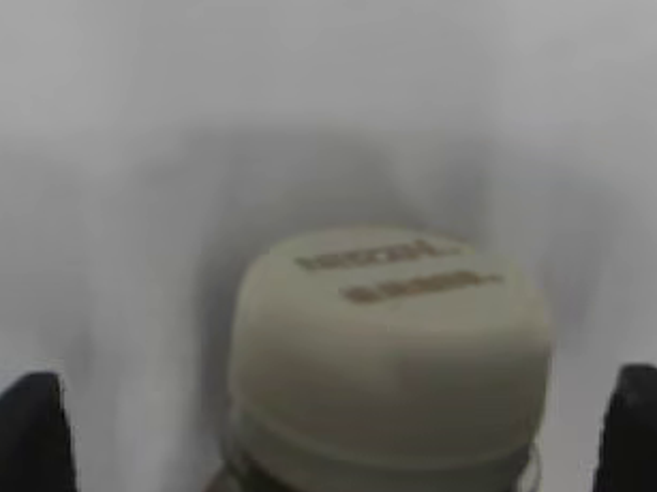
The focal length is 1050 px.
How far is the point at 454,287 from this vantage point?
103 mm

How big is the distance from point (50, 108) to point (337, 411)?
0.174 feet

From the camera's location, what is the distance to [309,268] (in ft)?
0.35

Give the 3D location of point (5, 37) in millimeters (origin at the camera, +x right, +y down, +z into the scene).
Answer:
(-37, -24, 119)

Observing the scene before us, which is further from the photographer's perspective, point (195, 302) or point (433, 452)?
point (195, 302)

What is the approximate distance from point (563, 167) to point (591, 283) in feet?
0.06

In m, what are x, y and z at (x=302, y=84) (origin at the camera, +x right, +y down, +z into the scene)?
(-0.003, -0.019, 0.124)

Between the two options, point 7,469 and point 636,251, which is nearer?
point 7,469

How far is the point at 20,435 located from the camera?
0.10 m

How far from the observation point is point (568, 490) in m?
0.15

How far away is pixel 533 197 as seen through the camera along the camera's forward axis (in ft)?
0.43

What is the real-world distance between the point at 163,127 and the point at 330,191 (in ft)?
0.07

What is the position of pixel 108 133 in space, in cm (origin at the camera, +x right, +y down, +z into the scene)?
(-2.6, -1.3, 12.4)

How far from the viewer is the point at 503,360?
0.323ft

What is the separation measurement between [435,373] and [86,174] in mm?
53

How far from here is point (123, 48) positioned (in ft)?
0.40

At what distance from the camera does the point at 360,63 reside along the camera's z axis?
0.12 metres

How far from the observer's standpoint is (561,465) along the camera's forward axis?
0.482 ft

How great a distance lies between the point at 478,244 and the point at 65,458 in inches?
2.21
